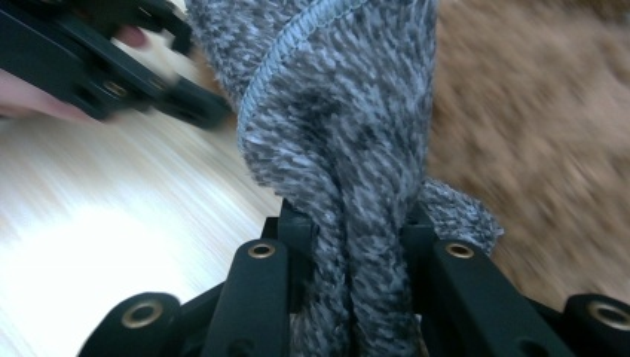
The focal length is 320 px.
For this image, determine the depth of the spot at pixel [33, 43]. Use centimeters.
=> Estimated at 13.7cm.
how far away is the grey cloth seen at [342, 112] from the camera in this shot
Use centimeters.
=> Maybe 7.5cm.
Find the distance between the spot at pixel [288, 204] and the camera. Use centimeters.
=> Maybe 8.6cm.
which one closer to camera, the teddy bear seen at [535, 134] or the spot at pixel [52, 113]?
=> The spot at pixel [52, 113] is in front.
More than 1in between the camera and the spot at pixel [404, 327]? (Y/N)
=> Y.
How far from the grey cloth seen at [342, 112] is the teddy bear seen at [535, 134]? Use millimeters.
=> Around 218mm.
